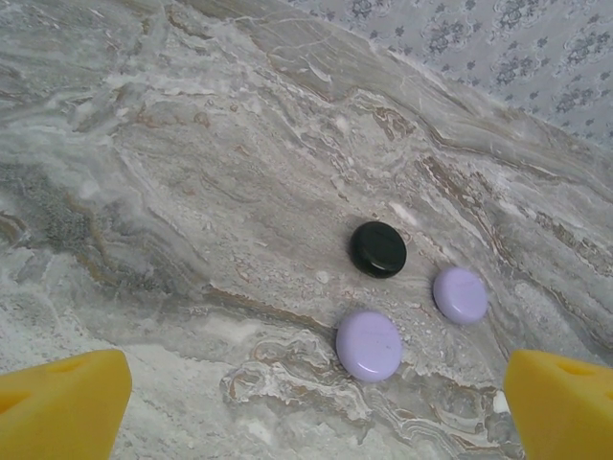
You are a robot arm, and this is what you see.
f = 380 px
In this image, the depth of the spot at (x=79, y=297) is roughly 22.4 cm.
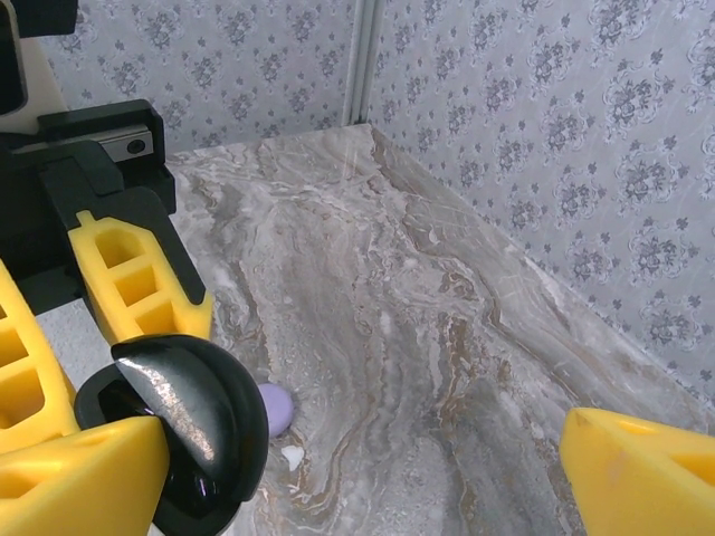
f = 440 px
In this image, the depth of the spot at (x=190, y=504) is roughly 9.5 cm.
